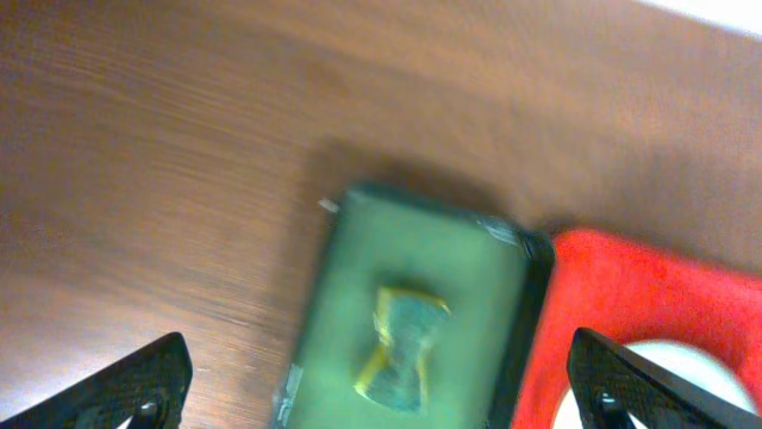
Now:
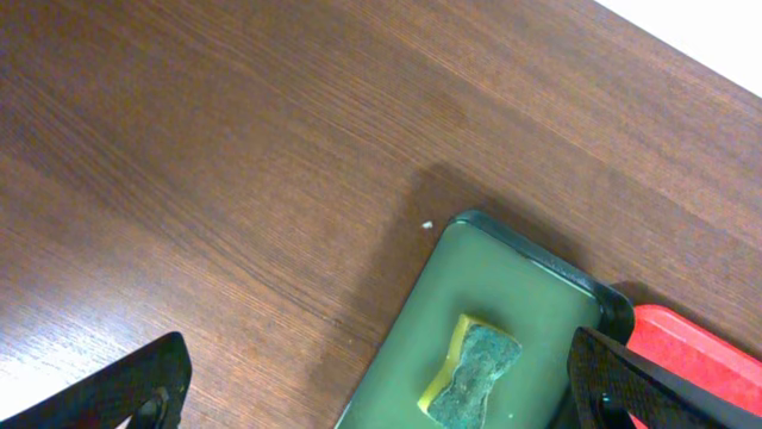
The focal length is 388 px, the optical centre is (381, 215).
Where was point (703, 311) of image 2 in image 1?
[635, 227]
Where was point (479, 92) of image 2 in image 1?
[352, 55]
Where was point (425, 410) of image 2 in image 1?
[364, 394]
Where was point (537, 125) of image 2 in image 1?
[421, 75]
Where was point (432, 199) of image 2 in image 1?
[326, 177]
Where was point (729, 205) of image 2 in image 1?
[641, 111]
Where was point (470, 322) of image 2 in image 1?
[391, 295]
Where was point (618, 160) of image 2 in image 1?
[515, 91]
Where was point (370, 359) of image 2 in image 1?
[299, 354]
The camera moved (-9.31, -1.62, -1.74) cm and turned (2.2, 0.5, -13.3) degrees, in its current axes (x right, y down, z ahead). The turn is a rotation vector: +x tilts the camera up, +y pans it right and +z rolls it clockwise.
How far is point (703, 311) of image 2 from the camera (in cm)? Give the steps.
In image 1: (635, 227)
Lens distortion: small
Without the rotation = (635, 227) rotated by (-2.2, -0.5, 13.3) degrees = (620, 299)
Parallax in x = 620 - 703 = -83 px
Pixels from centre = 620 - 381 = 239 px
Depth = (focal length * move right - pixels from centre * move ahead) / parallax = (388 * (-9.31) - 239 * (-1.74)) / (-83) = (-3612.28 - (-415.86)) / (-83) = -3196.42 / (-83) = 38.5 cm
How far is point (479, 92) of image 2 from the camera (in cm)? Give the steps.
In image 1: (352, 55)
Lens distortion: small
Without the rotation = (352, 55) rotated by (-2.2, -0.5, 13.3) degrees = (384, 69)
Parallax in x = 384 - 479 = -95 px
Pixels from centre = 384 - 381 = 3 px
Depth = (focal length * move right - pixels from centre * move ahead) / parallax = (388 * (-9.31) - 3 * (-1.74)) / (-95) = (-3612.28 - (-5.22)) / (-95) = -3607.06 / (-95) = 38.0 cm
